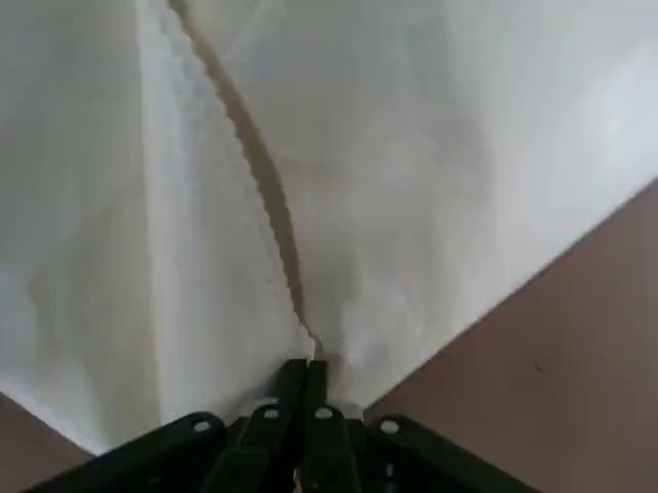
Query: ok so the surface at [78, 475] and the surface at [416, 186], which one is further away from the camera in this shot
Result: The surface at [416, 186] is further.
Query: How far is the surface at [251, 184] from where the picture was taken, in m?
Result: The depth is 0.178 meters.
Query: So how far away from us is the surface at [507, 378] in this picture, in m?
Result: Around 0.243 meters.
Query: How far is the surface at [302, 303] from me, looking through this camera, in m?
Result: Estimated at 0.191 meters.
Query: Say how far the surface at [591, 74] is from the surface at [416, 186]. Give it in m.
Result: That's roughly 0.099 meters.
